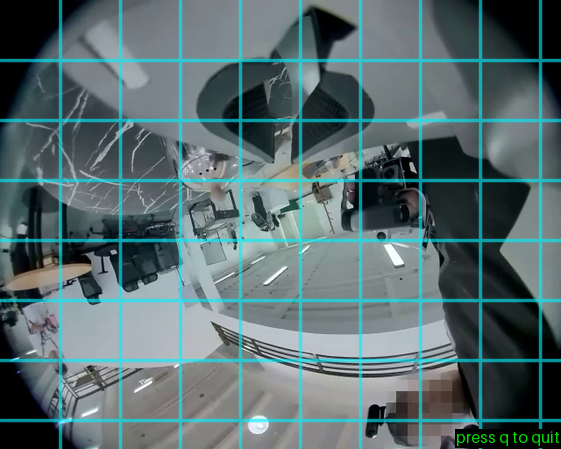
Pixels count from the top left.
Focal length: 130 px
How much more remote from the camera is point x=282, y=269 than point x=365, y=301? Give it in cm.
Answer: 217 centimetres
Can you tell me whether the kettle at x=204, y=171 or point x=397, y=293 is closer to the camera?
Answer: the kettle at x=204, y=171
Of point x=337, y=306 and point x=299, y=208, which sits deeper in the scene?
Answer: point x=299, y=208
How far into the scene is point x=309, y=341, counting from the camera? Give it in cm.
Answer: 142 centimetres
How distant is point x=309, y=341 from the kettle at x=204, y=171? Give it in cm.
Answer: 209 centimetres
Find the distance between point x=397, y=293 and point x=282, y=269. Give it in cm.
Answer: 298 centimetres
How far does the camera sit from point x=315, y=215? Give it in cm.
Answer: 503 centimetres
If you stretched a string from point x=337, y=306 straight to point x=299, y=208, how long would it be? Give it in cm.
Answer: 391 centimetres
